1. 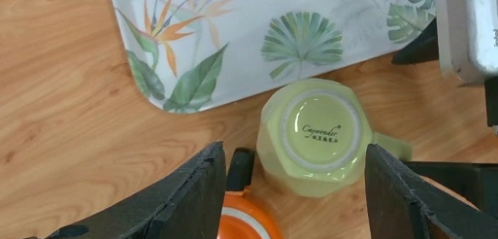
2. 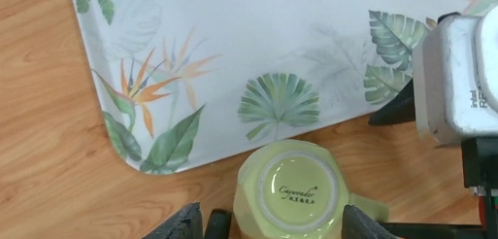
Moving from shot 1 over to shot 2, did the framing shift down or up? Up.
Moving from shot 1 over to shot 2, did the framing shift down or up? Up.
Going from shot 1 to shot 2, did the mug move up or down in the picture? Down.
